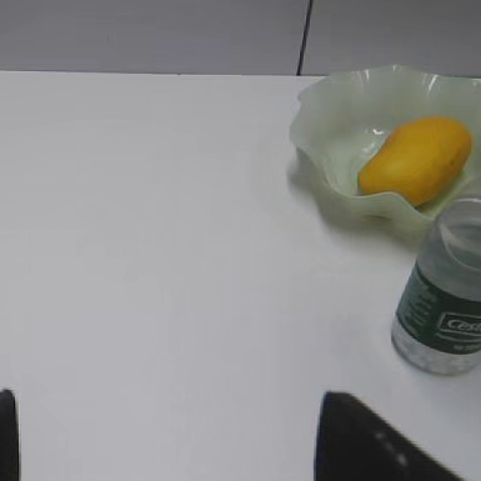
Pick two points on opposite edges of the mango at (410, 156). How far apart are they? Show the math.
Actual size ≈ 6.4 cm
Edge pixels: (387, 137), (447, 187)
Size in pixels = √((447 - 387)² + (187 - 137)²) = 78 px
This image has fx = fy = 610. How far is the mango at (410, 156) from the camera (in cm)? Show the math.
Depth = focal length × actual size / size in pixels = 610 × 6.4 / 78 = 50.1 cm
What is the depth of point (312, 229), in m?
0.514
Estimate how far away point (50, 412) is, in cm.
39.5
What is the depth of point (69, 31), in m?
0.674
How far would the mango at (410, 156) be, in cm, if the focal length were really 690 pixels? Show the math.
Depth = focal length × actual size / size in pixels = 690 × 6.4 / 78 = 56.6 cm
